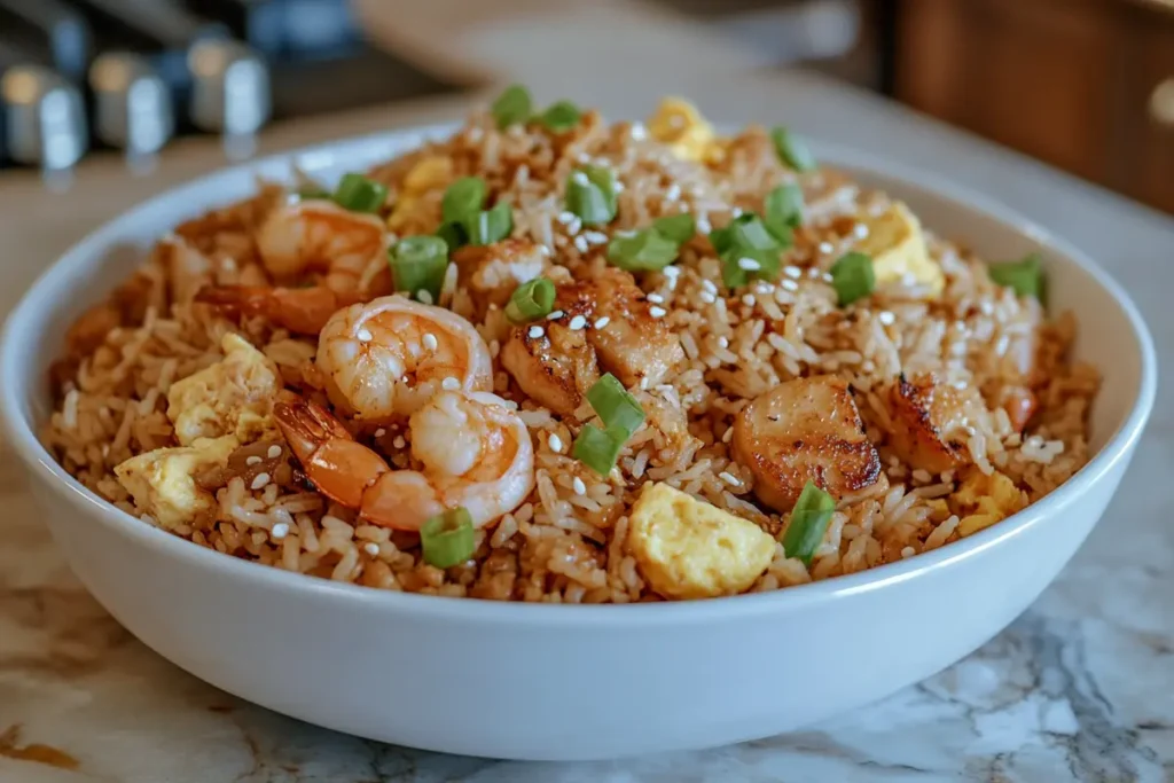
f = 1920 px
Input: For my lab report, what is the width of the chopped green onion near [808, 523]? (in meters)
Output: approximately 0.008 meters
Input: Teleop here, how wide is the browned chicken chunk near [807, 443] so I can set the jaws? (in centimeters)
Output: approximately 3.0 centimeters
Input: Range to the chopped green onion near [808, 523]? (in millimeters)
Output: approximately 386 millimeters
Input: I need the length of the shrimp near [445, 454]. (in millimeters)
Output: approximately 48 millimeters
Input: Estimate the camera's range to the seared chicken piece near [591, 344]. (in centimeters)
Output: approximately 41.6 centimeters
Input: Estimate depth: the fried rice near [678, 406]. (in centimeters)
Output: approximately 41.8 centimeters
